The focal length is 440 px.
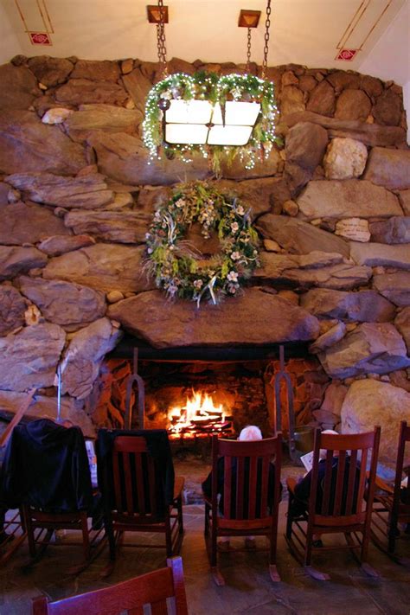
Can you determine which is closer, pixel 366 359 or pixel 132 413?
pixel 366 359

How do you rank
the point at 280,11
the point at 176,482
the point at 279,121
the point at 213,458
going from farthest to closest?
the point at 279,121, the point at 280,11, the point at 176,482, the point at 213,458

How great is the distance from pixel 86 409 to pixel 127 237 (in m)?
1.61

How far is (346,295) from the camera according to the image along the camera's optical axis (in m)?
4.16

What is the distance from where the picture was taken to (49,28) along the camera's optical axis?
3967 millimetres

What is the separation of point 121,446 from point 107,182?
2.81m

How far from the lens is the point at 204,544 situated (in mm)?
2852

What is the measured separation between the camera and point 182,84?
3053 millimetres

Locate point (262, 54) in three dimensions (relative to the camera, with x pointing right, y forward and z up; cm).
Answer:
(57, 441, 251)

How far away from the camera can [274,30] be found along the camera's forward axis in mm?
4055

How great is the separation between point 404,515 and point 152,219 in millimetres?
3060

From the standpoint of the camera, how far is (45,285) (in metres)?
3.94

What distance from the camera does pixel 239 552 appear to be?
2.71 metres

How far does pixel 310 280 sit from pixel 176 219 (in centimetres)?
138

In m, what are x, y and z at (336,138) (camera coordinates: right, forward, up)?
(1.33, 4.48, 1.70)

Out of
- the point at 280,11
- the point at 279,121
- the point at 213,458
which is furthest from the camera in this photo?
the point at 279,121

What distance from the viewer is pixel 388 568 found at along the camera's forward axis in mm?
2510

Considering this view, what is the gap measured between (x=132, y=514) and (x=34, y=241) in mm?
2663

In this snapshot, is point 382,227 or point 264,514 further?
point 382,227

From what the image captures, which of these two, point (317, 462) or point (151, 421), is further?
point (151, 421)

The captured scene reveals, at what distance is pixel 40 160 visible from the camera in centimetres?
425

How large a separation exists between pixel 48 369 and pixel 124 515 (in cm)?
170

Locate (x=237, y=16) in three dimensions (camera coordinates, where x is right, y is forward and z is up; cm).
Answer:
(28, 386, 253)
